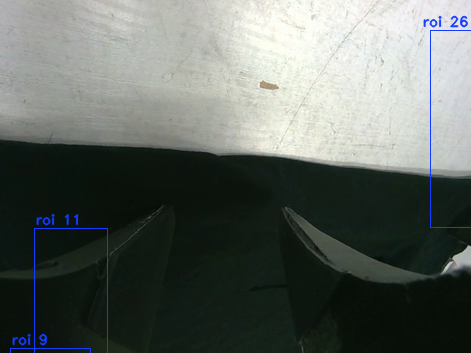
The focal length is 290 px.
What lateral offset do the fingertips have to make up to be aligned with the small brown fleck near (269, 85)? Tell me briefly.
2.3 cm right, roughly.
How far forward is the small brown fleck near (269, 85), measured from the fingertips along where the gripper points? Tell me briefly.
5.2 cm along the approach axis.
